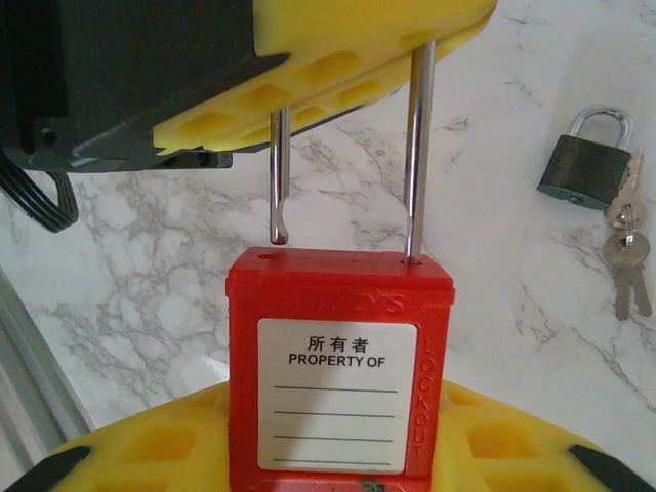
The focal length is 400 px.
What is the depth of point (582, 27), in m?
0.22
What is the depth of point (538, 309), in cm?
19.0
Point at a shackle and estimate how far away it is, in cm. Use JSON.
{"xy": [616, 113], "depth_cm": 19.6}
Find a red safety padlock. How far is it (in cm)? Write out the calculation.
Pixel: (338, 332)
Edges: (230, 270), (439, 267)
Apparent span = √((439 - 230)² + (270 - 267)²) = 209 px
Physical span ≈ 3.7 cm
Depth = focal length × physical span / apparent span = 400 × 3.7 / 209 = 7.1 cm
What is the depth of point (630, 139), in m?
0.20
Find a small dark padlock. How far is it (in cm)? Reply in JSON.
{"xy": [584, 174], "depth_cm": 18.7}
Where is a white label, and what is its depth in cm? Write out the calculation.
Pixel: (335, 378)
Edges: (258, 394), (410, 399)
Apparent span = √((410 - 258)² + (399 - 394)²) = 152 px
Physical span ≈ 2.6 cm
Depth = focal length × physical span / apparent span = 400 × 2.6 / 152 = 6.8 cm
